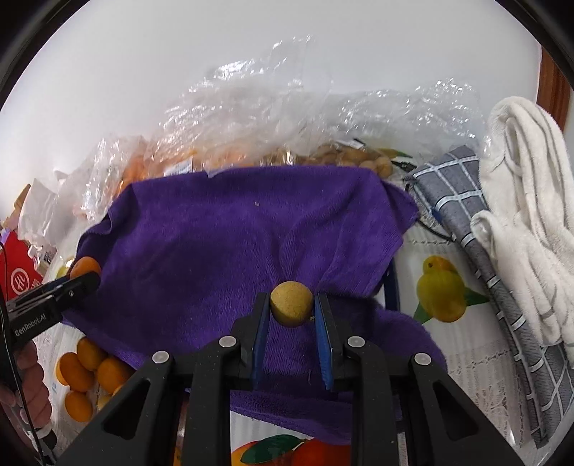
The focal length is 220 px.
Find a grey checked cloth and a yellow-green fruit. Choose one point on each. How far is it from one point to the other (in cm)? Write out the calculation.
Grey checked cloth: at (445, 183), depth ≈ 17.5 cm
Yellow-green fruit: at (291, 298), depth ≈ 11.2 cm
Offset across the image ≈ 17.6 cm
Depth offset = 17.5 - 11.2 = 6.3 cm
Distance = √(offset across the image² + depth offset²) = √(17.6² + 6.3²) = 18.7 cm
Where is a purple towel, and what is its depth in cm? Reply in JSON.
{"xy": [186, 250], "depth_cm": 19.8}
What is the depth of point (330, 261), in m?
0.17
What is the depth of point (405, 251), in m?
0.18
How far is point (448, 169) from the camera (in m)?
0.18
